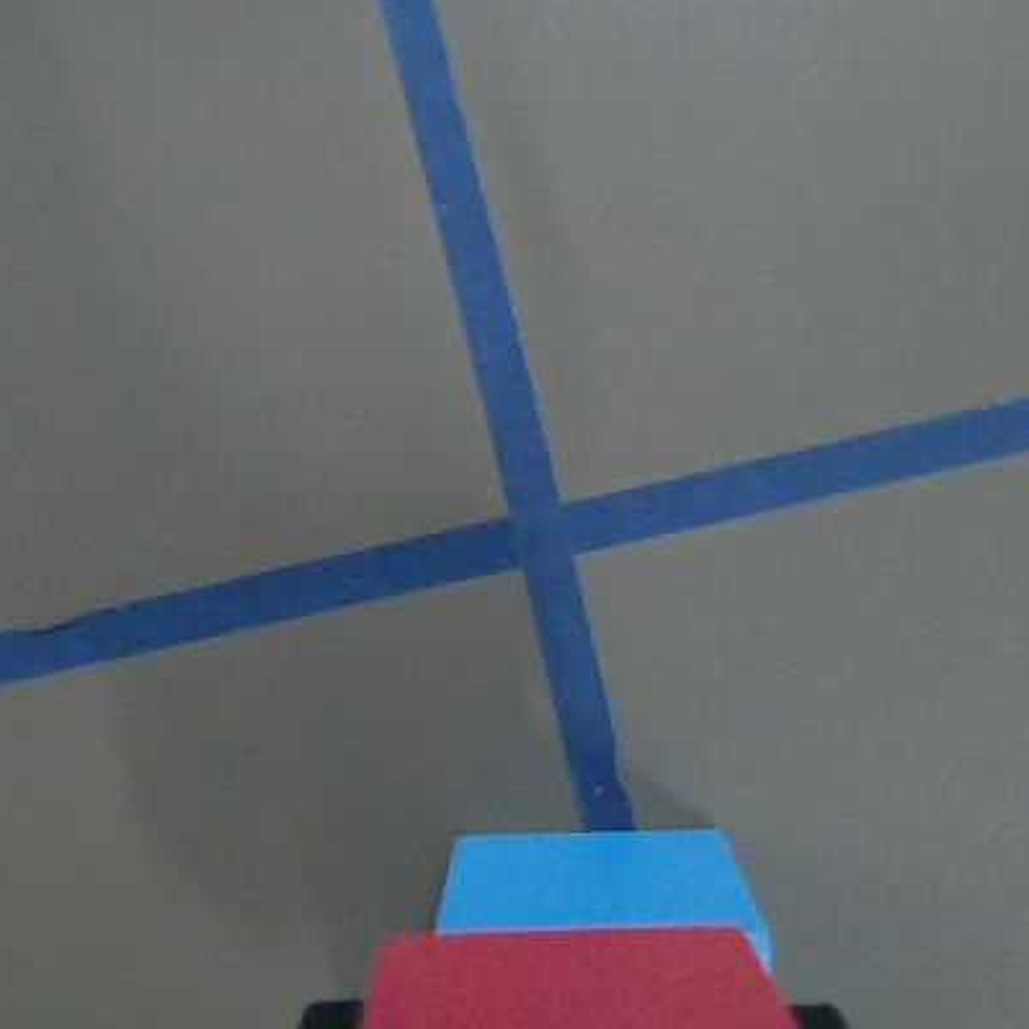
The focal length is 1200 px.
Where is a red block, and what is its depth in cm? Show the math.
Location: (679, 976)
Opposite edges: (372, 977), (769, 977)
Size in the image = 769 − 372 = 397 px
Physical size ≈ 4.8 cm
Depth = focal length × physical size / size in the image = 1200 × 4.8 / 397 = 14.5 cm
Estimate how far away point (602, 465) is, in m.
0.226
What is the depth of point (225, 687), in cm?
22.8
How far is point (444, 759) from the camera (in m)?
0.226
